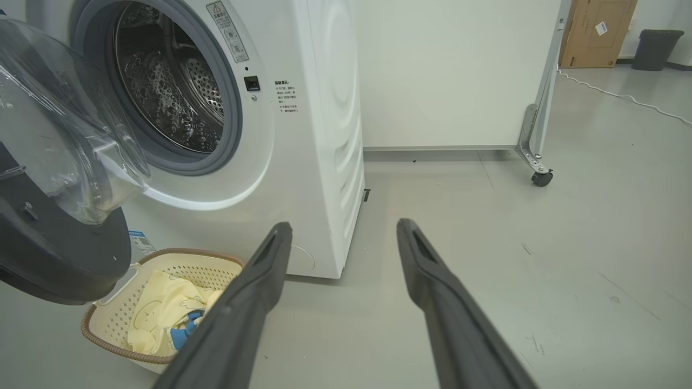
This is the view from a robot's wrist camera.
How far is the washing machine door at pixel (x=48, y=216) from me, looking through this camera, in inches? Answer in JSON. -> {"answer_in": 11.0}
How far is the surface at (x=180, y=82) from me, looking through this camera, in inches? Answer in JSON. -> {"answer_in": 24.1}
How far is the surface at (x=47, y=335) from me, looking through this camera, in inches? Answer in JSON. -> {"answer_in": 24.3}
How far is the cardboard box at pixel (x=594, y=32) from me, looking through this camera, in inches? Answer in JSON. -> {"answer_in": 87.7}
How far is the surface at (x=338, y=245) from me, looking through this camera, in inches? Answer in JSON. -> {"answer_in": 23.7}
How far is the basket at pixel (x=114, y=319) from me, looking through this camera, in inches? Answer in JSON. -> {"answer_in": 20.9}
